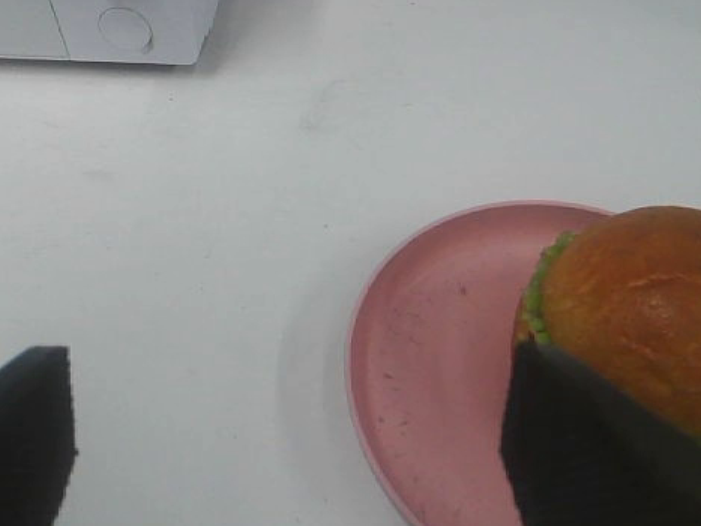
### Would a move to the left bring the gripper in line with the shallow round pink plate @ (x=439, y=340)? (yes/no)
No

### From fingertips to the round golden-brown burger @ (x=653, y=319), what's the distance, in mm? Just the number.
220

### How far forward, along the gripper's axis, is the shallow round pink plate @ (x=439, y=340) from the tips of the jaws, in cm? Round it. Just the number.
24

